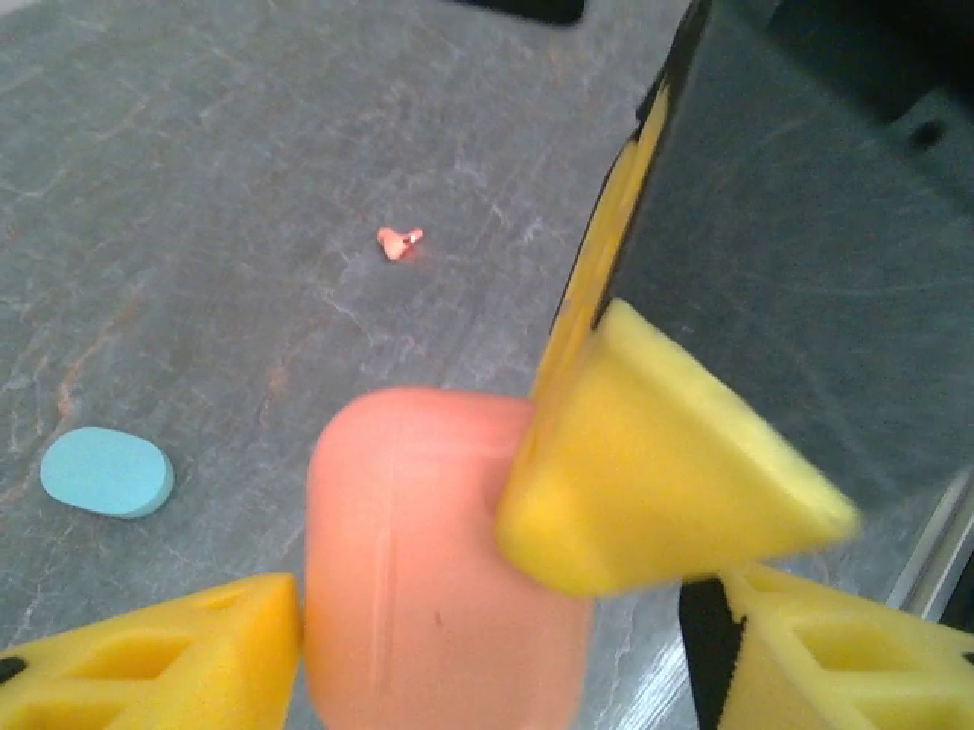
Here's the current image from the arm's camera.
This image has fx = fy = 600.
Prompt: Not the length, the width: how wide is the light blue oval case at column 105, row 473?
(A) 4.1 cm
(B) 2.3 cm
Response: A

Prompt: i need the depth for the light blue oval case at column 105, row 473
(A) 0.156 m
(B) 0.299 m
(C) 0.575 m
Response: B

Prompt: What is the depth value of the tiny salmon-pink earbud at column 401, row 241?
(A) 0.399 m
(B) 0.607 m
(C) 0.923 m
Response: A

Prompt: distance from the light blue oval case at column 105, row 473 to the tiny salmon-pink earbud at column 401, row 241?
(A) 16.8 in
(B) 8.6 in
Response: B

